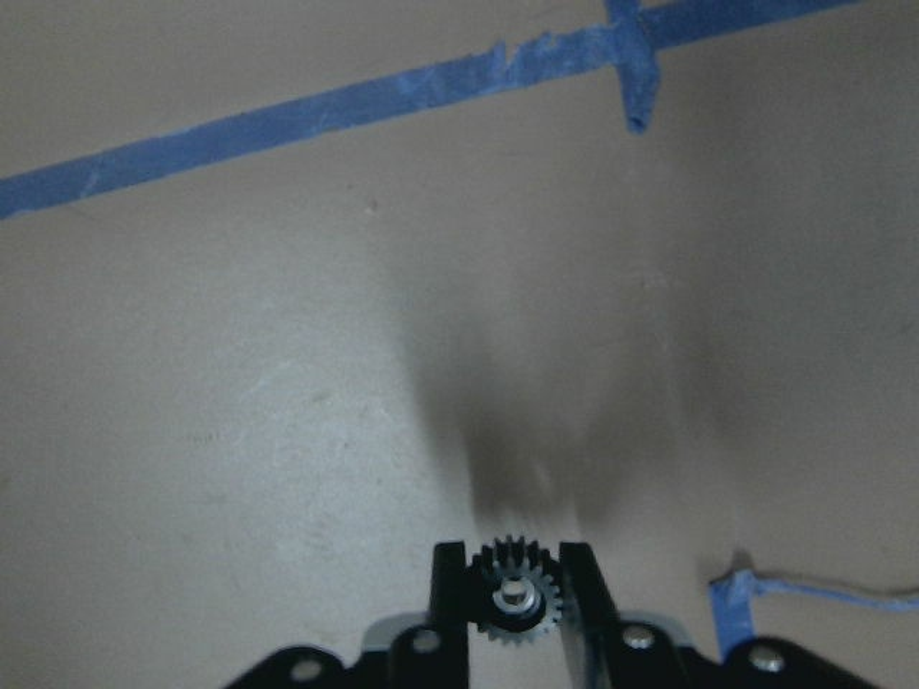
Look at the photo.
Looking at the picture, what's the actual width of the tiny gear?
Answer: I'd estimate 0.7 in.
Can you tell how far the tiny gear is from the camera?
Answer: Around 5.8 in.
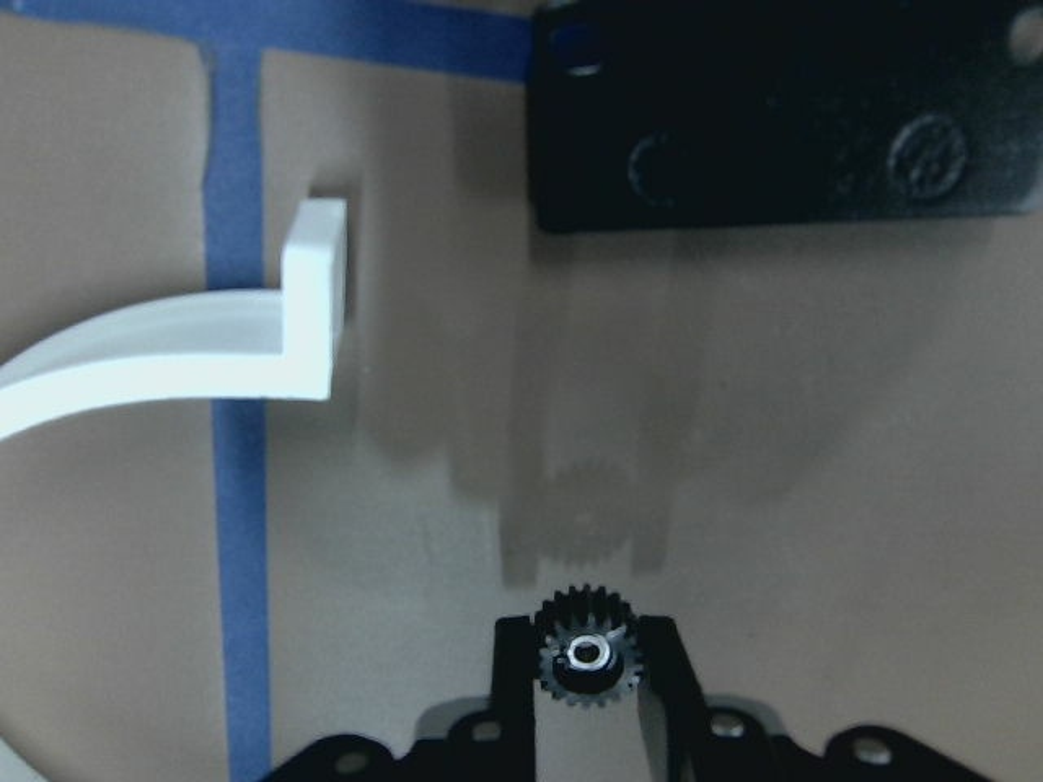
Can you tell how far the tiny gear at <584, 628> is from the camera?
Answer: Around 5.9 in.
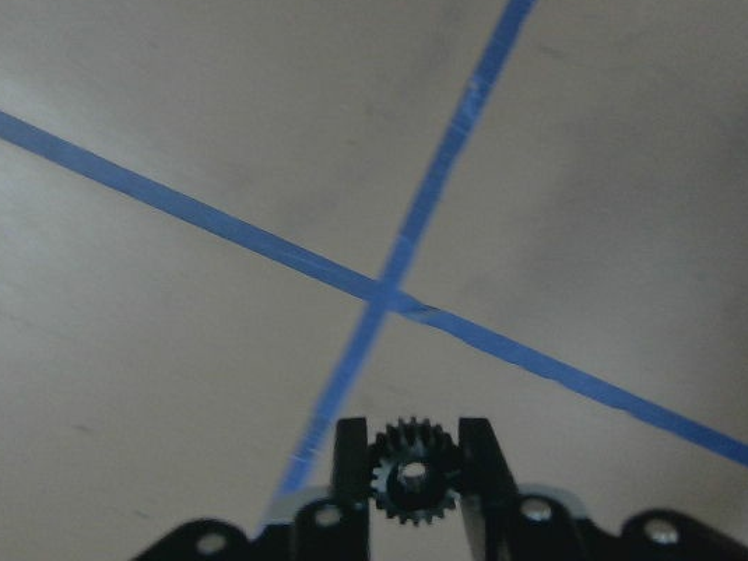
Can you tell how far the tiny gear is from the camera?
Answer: Around 5.4 in.
